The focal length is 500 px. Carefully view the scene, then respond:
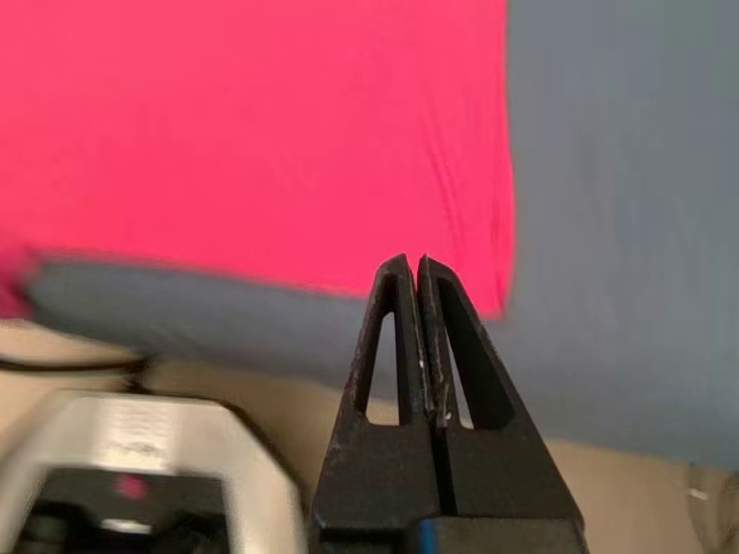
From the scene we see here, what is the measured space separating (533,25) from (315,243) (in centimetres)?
32.3

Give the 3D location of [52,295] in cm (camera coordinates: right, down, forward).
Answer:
(-31.1, 1.9, 48.5)

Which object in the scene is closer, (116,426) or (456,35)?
(456,35)

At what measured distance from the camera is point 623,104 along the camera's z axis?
1.606 ft

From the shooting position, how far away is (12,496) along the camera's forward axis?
2.241 ft

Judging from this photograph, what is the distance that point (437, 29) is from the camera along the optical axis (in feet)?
1.664

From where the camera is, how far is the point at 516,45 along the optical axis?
0.507m

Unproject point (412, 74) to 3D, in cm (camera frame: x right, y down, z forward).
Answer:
(4.2, -20.1, 49.4)

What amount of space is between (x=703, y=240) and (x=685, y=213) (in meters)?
0.030

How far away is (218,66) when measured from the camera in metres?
0.482

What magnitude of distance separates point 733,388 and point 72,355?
1223 millimetres

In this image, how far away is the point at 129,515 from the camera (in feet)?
2.221

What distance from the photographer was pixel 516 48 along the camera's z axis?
19.93 inches

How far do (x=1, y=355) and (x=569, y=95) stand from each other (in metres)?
1.245

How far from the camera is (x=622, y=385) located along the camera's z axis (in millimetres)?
467

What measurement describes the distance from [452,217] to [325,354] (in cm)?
18.0

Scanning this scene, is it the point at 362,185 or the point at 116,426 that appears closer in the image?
the point at 362,185

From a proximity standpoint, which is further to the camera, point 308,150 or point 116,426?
point 116,426

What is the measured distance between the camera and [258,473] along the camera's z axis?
750mm

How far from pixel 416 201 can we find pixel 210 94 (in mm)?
221

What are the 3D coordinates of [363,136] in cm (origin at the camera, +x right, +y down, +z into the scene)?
(-0.6, -13.4, 47.5)
